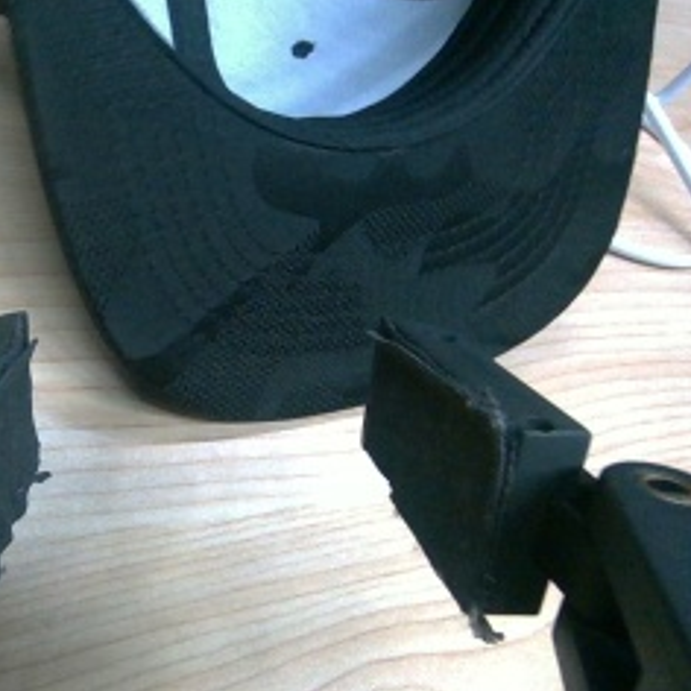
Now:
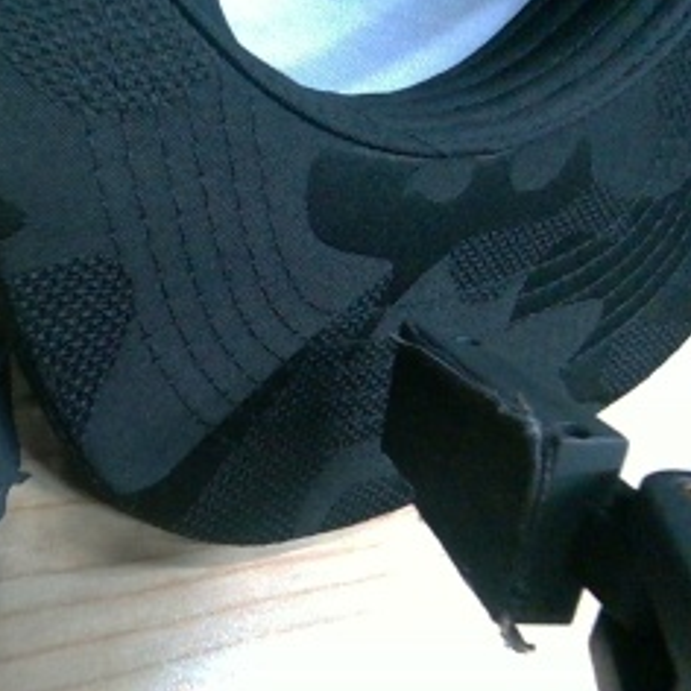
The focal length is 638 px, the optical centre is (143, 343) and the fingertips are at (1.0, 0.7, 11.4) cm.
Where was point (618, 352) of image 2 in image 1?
[516, 307]
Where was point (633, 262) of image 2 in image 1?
[518, 236]
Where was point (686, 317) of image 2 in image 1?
[569, 283]
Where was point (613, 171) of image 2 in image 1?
[489, 167]
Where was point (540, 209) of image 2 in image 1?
[433, 192]
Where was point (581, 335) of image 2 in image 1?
[481, 290]
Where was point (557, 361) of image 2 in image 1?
[463, 310]
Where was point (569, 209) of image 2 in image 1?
[457, 193]
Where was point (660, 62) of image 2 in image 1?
[514, 91]
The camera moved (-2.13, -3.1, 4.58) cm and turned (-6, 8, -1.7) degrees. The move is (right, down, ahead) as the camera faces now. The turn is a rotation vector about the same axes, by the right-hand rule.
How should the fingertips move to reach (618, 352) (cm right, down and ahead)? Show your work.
In image 1: (516, 307)
Lens distortion: small
With the camera's turn undone = (516, 307) rotated by (6, -8, 1.7) degrees = (410, 253)
Disparity in x = 410 - 618 = -208 px
Pixels from centre = 410 - 143 = 267 px
Depth = (focal length × move right - pixels from centre × move ahead) / disparity = (638 × (-2.13) - 267 × 4.58) / (-208) = (-1358.94 - 1222.86) / (-208) = -2581.8 / (-208) = 12.4 cm
Right of the camera = (x - centre x) × depth / focal length = (618 - 143) × 12.4 / 638 = 9.2 cm
Down from the camera = (y - centre y) × depth / focal length = (352 - 343) × 12.4 / 638 = 0.2 cm
From the fingertips = (right, down, depth) - fingertips = (9.2, 0.2, 12.4) - (1.0, 0.7, 11.4) = (8.2, -0.5, 1.0) cm
If I closed now, would that point be between the fingertips? no
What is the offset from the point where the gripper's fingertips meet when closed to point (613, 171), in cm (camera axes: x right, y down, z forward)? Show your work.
In image 1: (489, 167)
Lens distortion: small
With the camera's turn undone = (489, 167) rotated by (6, -8, 1.7) degrees = (396, 115)
Disparity in x = 396 - 613 = -217 px
Pixels from centre = 396 - 143 = 253 px
Depth = (focal length × move right - pixels from centre × move ahead) / disparity = (638 × (-2.13) - 253 × 4.58) / (-217) = (-1358.94 - 1158.74) / (-217) = -2517.68 / (-217) = 11.6 cm
Right of the camera = (x - centre x) × depth / focal length = (613 - 143) × 11.6 / 638 = 8.5 cm
Down from the camera = (y - centre y) × depth / focal length = (171 - 343) × 11.6 / 638 = -3.1 cm
From the fingertips = (right, down, depth) - fingertips = (8.5, -3.1, 11.6) - (1.0, 0.7, 11.4) = (7.5, -3.8, 0.2) cm
If I closed now, would that point be between the fingertips? no
